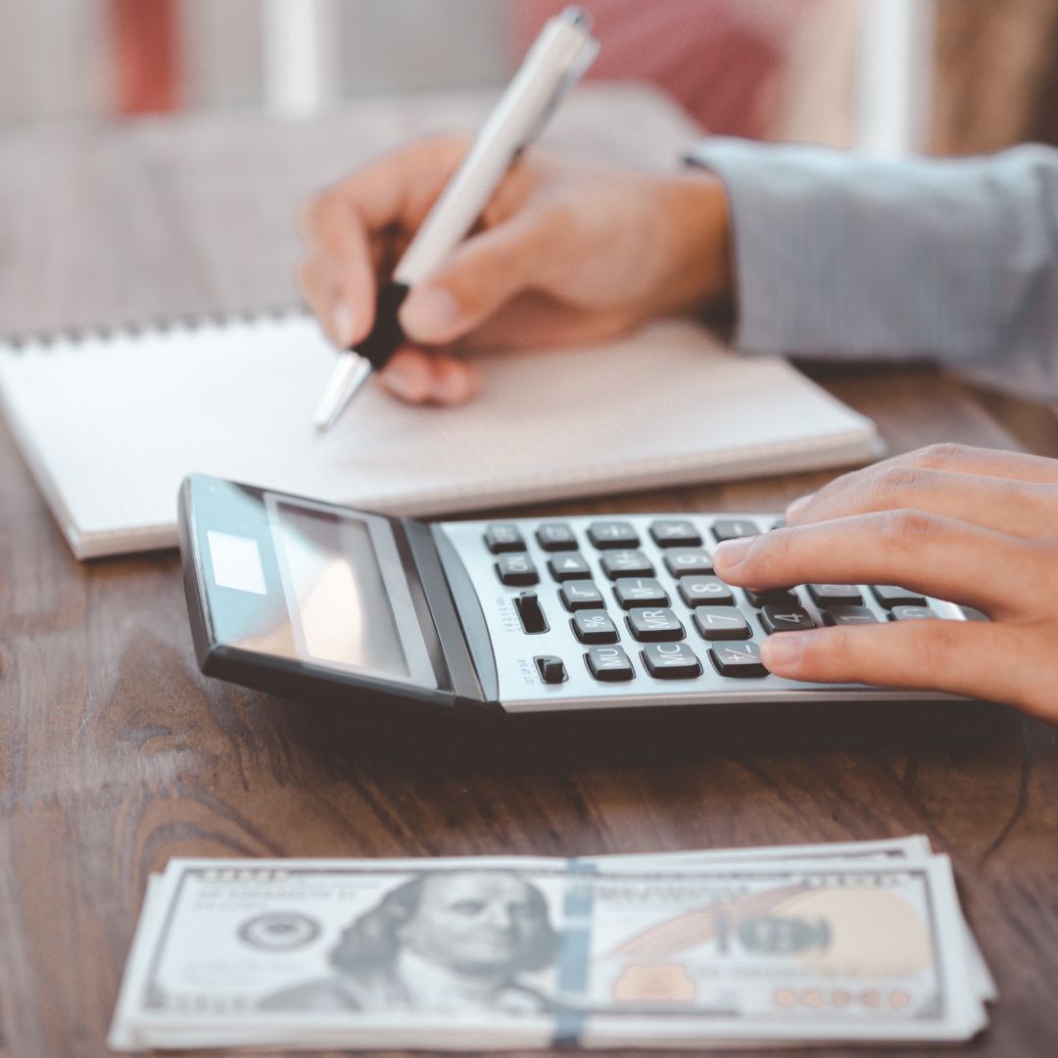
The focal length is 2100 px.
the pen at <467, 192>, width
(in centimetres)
1.1 cm
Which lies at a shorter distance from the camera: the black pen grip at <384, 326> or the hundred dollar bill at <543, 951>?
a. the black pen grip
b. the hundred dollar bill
b
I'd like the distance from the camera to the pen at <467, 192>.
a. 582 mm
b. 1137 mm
a
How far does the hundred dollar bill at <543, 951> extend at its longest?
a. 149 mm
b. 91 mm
a
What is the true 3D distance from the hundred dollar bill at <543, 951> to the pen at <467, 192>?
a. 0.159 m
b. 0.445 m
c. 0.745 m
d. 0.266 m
d
